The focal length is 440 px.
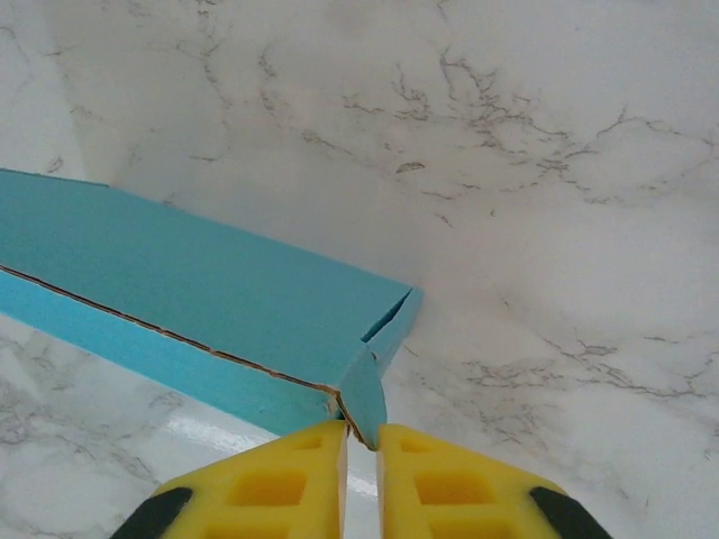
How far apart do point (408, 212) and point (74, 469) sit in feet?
0.850

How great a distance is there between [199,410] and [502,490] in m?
0.230

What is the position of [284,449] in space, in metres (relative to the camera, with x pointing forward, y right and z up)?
(0.077, -0.013, -0.031)

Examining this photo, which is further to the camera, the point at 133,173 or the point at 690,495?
the point at 133,173

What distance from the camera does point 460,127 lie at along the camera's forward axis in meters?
0.228

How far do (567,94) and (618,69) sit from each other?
2.5 centimetres

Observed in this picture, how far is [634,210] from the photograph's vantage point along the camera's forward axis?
21.1cm

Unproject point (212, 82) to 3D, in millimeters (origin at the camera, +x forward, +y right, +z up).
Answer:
(257, -85, 111)

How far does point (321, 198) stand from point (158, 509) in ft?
0.648

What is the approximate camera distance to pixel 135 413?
0.871 ft

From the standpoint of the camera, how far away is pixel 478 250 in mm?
226

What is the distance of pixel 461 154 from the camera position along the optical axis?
228mm

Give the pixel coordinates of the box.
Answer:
[201,292]

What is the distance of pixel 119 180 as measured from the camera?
0.882 ft

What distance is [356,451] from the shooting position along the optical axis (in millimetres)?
238

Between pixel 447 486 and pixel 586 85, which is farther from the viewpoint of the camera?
pixel 586 85

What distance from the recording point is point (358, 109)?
9.41 inches

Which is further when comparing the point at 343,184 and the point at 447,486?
the point at 343,184
